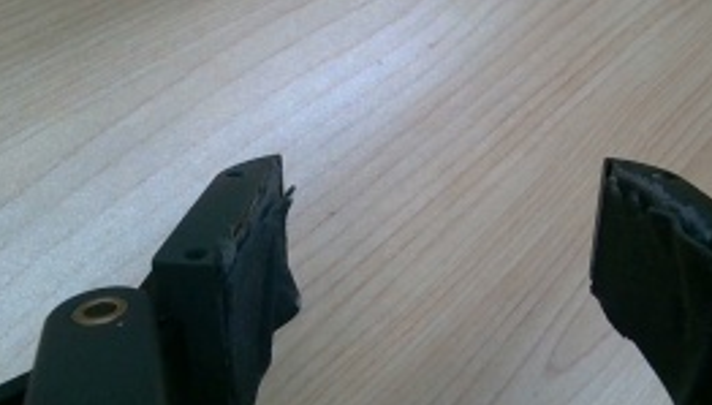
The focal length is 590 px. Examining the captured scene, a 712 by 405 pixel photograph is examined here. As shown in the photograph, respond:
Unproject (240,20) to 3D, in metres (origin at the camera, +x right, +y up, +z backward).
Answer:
(-0.032, 0.052, -0.168)

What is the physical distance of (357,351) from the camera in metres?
0.15

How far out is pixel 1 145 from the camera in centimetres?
14.2

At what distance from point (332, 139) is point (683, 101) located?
0.13 meters

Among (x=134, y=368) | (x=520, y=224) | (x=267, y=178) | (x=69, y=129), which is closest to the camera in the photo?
(x=134, y=368)

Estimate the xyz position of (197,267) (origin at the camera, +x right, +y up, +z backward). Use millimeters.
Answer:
(-19, -8, -70)

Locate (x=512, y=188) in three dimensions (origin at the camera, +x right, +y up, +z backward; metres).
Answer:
(0.047, 0.004, -0.177)

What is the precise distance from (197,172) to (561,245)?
107mm

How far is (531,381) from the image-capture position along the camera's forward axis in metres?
0.16

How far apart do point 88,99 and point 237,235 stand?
0.310 ft

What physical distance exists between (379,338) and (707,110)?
0.15m

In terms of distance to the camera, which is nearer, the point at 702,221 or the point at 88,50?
the point at 702,221

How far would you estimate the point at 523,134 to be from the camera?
0.601 feet

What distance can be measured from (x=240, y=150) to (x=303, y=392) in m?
0.06

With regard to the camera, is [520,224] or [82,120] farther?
[520,224]

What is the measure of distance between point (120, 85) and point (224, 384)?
105 millimetres

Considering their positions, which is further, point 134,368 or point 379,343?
point 379,343

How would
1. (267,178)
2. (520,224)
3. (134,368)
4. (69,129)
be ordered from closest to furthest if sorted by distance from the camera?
(134,368), (267,178), (69,129), (520,224)

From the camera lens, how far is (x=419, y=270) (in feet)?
0.53

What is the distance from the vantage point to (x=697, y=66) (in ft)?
0.70

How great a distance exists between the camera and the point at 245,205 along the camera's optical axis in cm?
8.4

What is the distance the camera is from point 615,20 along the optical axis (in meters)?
0.21

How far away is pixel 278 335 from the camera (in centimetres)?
14.7
